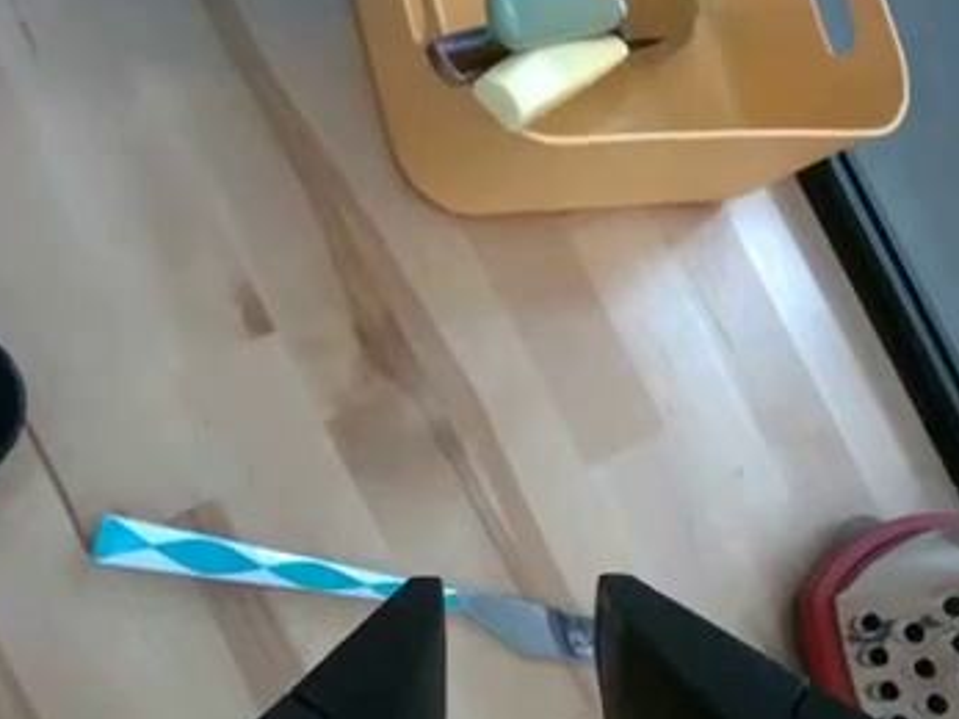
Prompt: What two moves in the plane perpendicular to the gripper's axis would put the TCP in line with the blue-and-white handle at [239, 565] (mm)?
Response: 77 mm to the left and 71 mm down.

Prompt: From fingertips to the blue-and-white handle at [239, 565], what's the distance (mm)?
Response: Approximately 188 mm.

